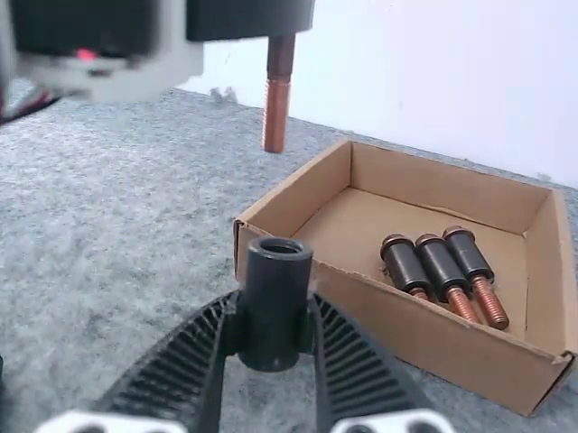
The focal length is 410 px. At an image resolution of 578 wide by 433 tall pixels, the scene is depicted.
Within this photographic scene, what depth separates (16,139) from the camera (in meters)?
0.442

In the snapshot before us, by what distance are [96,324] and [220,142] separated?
0.287 m

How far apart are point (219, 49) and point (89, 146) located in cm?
27.4

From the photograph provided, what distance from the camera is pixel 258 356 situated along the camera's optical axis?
0.123m

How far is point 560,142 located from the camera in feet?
1.560

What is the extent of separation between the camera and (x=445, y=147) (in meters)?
0.540

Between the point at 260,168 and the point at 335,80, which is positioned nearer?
the point at 260,168

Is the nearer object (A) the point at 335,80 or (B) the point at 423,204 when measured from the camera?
(B) the point at 423,204

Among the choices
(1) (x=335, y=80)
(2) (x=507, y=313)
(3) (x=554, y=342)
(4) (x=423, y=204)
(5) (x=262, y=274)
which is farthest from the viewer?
(1) (x=335, y=80)

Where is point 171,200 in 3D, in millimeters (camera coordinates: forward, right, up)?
(357, -110, 14)

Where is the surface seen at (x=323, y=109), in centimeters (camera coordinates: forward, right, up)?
(59.1, 3.9, 15.7)

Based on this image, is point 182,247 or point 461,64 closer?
point 182,247

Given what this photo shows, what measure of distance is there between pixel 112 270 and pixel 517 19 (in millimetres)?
466

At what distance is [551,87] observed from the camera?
45.3 cm

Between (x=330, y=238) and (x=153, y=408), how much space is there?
0.268m

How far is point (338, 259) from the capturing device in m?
0.319

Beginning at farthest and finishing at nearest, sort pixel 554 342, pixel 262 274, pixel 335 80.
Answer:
pixel 335 80 > pixel 554 342 > pixel 262 274

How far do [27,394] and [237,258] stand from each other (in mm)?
129

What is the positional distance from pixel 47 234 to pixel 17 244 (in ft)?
0.066

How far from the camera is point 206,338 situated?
0.107 meters

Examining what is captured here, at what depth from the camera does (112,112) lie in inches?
21.06

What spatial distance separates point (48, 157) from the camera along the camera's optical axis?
0.409 meters

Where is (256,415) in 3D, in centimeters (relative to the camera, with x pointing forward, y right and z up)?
(18.3, -1.8, -8.9)
